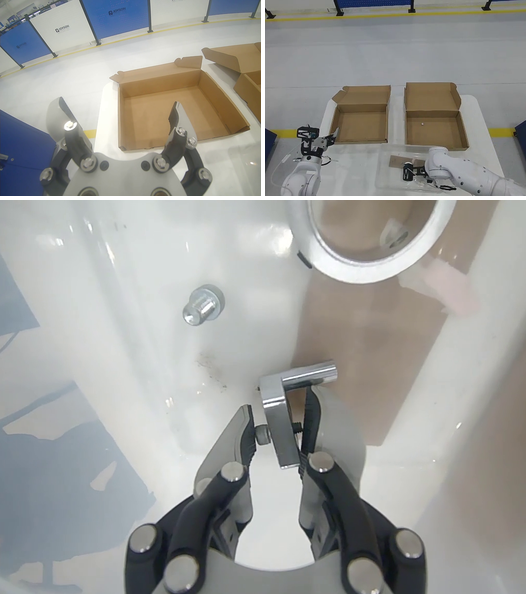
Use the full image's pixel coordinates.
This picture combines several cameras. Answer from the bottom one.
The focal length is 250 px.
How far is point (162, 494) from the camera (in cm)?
19.1
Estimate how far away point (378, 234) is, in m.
0.085
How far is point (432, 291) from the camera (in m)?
0.098
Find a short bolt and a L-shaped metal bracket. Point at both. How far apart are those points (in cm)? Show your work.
Short bolt: pixel (203, 303), depth ~ 9.2 cm
L-shaped metal bracket: pixel (278, 416), depth ~ 10.9 cm
Offset across the image ~ 5.2 cm
Depth offset = 10.9 - 9.2 = 1.7 cm
Straight-line distance = sqrt(offset across the image**2 + depth offset**2) = sqrt(5.2**2 + 1.7**2) = 5.5 cm
